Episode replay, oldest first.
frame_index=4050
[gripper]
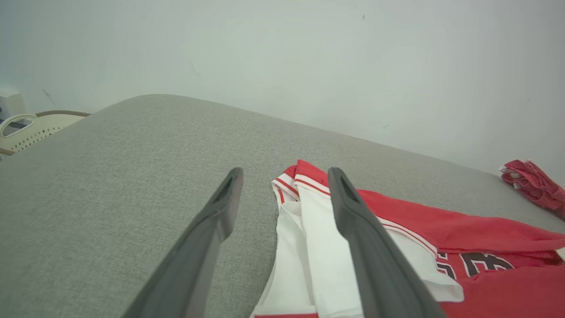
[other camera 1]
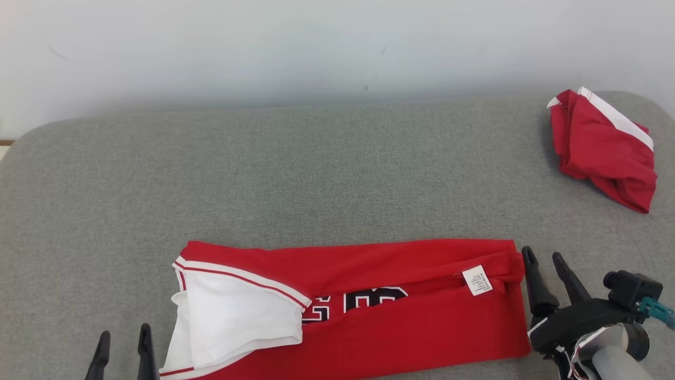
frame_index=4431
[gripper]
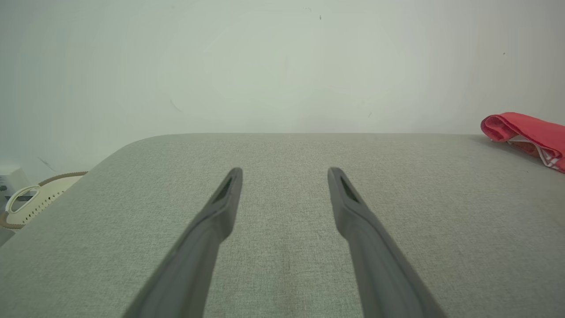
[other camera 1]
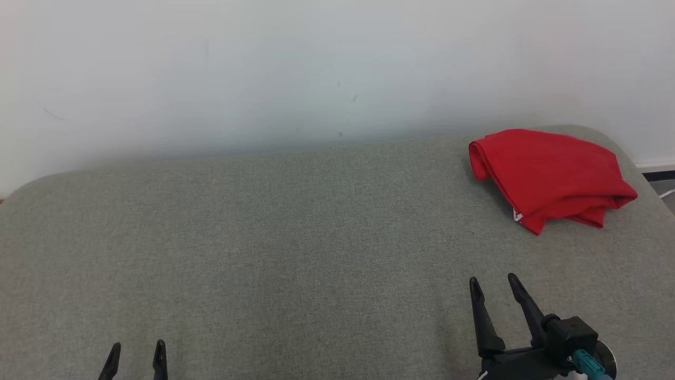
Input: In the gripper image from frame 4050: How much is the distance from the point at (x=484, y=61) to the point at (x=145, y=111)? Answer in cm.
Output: Approximately 78 cm.
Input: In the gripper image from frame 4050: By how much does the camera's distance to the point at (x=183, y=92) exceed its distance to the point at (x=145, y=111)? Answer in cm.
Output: The point at (x=183, y=92) sits 24 cm further back.
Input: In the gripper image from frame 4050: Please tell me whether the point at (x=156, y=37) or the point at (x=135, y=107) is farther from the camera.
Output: The point at (x=156, y=37).
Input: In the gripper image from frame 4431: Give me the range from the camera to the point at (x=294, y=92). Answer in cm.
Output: Its depth is about 58 cm.
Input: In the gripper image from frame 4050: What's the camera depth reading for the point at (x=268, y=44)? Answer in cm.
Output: Roughly 52 cm from the viewpoint.
